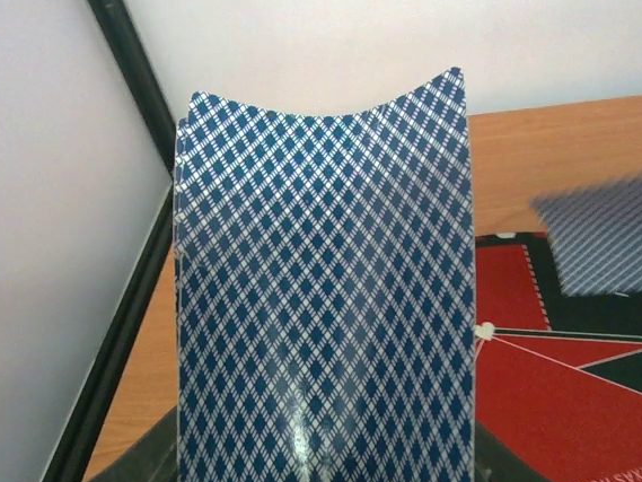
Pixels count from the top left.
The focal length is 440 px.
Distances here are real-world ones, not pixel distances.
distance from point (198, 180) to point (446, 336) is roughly 48 mm
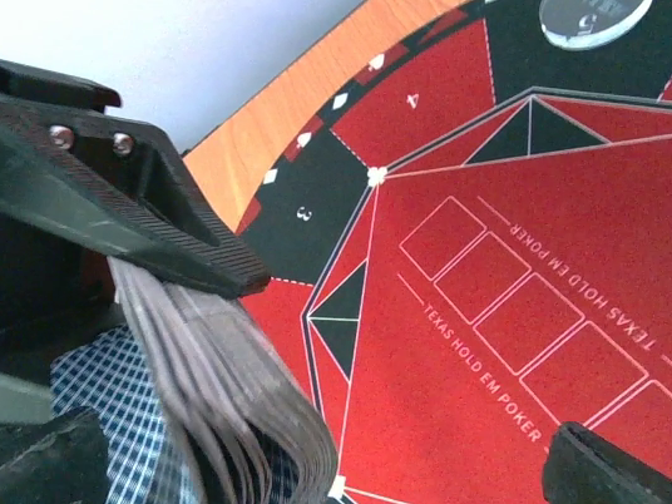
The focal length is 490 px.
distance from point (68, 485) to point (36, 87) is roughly 114 mm
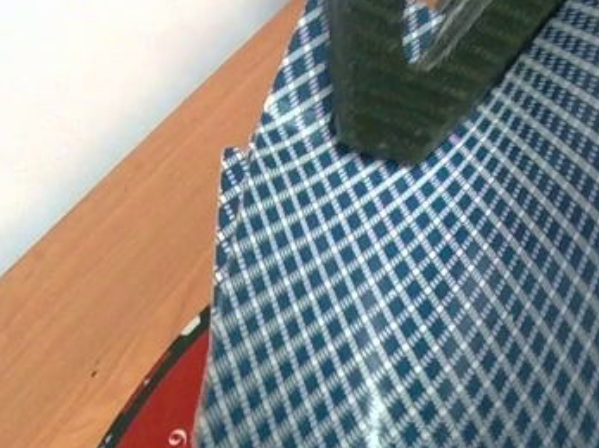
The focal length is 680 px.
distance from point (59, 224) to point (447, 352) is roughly 550 mm
